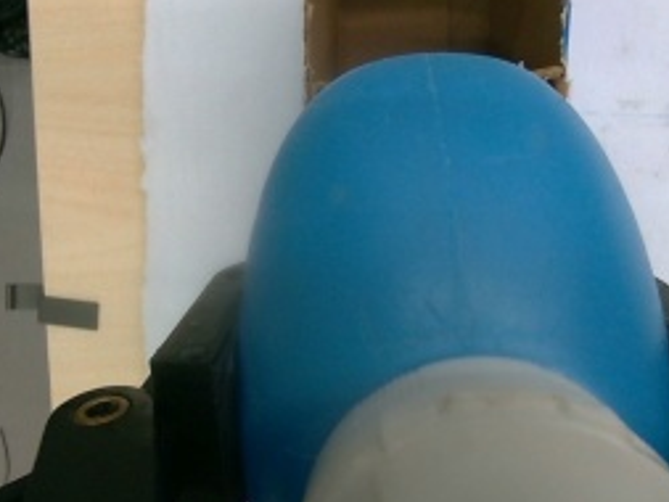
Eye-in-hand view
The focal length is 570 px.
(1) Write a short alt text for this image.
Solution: Close-up of a large blue rounded object with a white end, in front of an open cardboard box.
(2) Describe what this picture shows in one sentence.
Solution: A smooth, rounded blue object with a white part at its near end sits between black gripper parts, with an open cardboard box behind it on a white surface.
(3) Report the depth difference of the surface at (6, 167) with respect to the surface at (268, 461). Reply in plain English.
Solution: The surface at (6, 167) sits 1.071 meters further back.
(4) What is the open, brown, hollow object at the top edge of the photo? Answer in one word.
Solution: Box
(5) Which is nearest the camera out of the surface at (572, 91) and the bottle at (448, 273)? Reply in plain English.
Solution: The bottle at (448, 273) is the nearer one.
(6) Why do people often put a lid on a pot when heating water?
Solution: A lid traps heat and steam, so the water boils faster.
